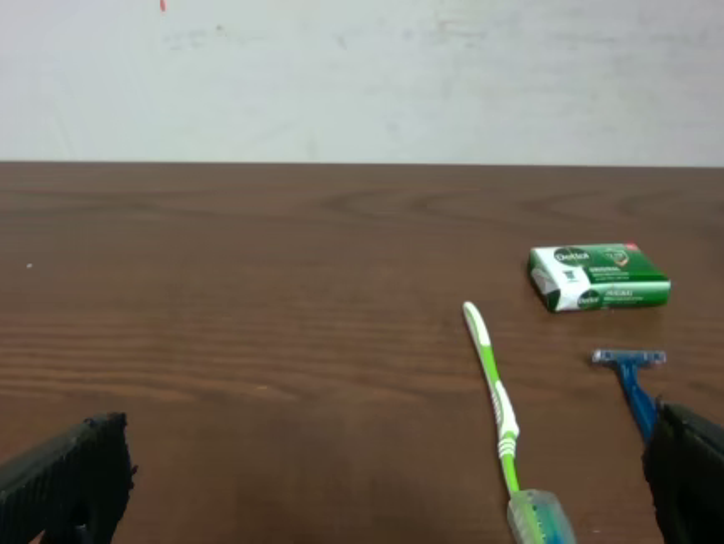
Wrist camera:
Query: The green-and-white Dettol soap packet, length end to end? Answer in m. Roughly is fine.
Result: That's around 0.09 m.
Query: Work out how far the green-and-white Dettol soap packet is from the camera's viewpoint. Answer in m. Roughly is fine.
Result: Around 0.39 m.
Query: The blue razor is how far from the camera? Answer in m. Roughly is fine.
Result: Roughly 0.34 m.
